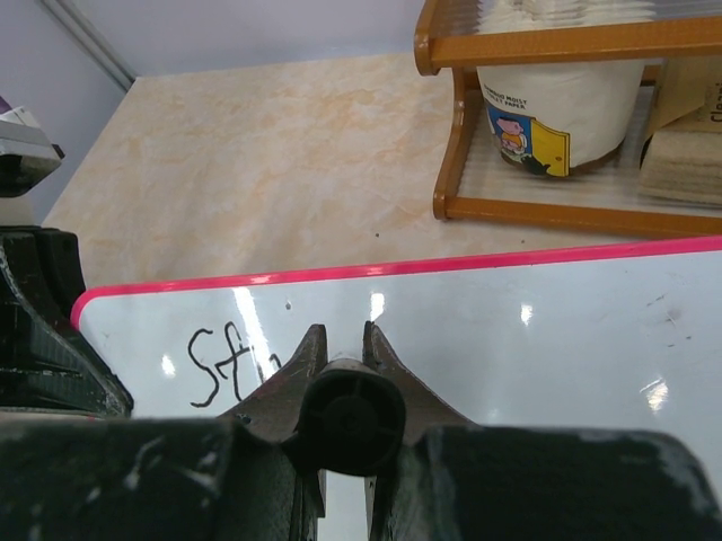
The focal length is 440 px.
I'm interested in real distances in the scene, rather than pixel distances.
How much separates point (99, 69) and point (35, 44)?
105 mm

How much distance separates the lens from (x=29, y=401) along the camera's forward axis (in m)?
0.25

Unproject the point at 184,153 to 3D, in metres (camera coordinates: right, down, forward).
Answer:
(-0.254, -0.174, 0.634)

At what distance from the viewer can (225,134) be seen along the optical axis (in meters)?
0.62

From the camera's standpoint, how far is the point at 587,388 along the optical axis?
18.0cm

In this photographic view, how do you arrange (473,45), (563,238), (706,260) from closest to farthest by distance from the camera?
(706,260)
(473,45)
(563,238)

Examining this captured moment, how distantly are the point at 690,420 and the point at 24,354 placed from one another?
33.3cm

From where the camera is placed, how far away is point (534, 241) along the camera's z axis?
1.302 ft

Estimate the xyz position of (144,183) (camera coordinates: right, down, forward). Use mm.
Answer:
(-310, -131, 630)

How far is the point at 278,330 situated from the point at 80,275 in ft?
0.50

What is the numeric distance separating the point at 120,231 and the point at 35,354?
388 millimetres

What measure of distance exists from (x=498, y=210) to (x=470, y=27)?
152 millimetres

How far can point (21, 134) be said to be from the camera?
0.801ft

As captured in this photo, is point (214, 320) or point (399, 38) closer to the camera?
point (214, 320)

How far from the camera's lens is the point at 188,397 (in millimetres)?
242

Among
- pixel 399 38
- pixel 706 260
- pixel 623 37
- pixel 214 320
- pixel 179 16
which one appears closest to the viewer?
pixel 706 260

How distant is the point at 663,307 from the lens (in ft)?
0.56

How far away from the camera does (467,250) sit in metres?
0.42

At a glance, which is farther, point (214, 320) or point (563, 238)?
point (563, 238)

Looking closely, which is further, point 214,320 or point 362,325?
point 214,320

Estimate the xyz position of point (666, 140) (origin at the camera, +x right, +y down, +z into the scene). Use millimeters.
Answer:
(227, -100, 325)

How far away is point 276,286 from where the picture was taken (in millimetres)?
221
